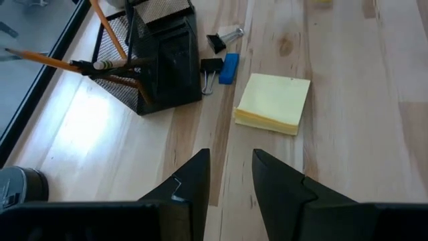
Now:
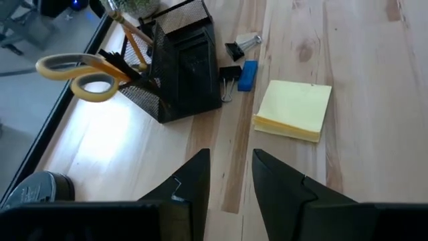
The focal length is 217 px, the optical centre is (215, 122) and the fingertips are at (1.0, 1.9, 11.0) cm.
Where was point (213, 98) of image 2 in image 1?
[194, 90]
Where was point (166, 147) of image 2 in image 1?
[146, 140]
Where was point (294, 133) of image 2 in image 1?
[274, 126]
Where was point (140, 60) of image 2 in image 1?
[117, 49]
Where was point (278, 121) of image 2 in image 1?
[259, 114]
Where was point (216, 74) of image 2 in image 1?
[197, 66]
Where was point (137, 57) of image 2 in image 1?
[114, 46]
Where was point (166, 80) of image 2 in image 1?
[145, 71]
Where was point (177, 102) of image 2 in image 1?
[157, 93]
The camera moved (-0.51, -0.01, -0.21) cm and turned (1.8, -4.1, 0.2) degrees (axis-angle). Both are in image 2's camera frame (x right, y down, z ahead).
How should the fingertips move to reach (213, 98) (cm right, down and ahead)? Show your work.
Same point in image 1: (194, 90)
Lens distortion: small
Corrected for the turn = (194, 90) rotated by (-1.8, 4.1, -0.2) degrees = (210, 97)
Parallax in x = 210 - 213 = -3 px, too small to triangulate
Depth by eye ~ 30.1 cm
Right of the camera = (x - centre x) * depth / focal length = (213 - 215) * 30.1 / 217 = -0.3 cm
Down from the camera = (y - centre y) * depth / focal length = (98 - 122) * 30.1 / 217 = -3.3 cm
Offset = (right, down, depth) - fingertips = (-0.3, -3.3, 30.1) - (1.0, 1.9, 11.0) = (-1.3, -5.2, 19.1) cm
Between the fingers? no
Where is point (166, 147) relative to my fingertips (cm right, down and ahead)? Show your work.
Same point in image 1: (146, 140)
Lens distortion: small
Corrected for the turn = (146, 140) rotated by (-1.8, 4.1, -0.2) degrees = (163, 147)
Parallax in x = 163 - 166 = -3 px, too small to triangulate
Depth by eye ~ 31.8 cm
Right of the camera = (x - centre x) * depth / focal length = (166 - 215) * 31.8 / 217 = -7.2 cm
Down from the camera = (y - centre y) * depth / focal length = (147 - 122) * 31.8 / 217 = 3.7 cm
Offset = (right, down, depth) - fingertips = (-7.2, 3.7, 31.8) - (1.0, 1.9, 11.0) = (-8.2, 1.8, 20.8) cm
Between the fingers? no
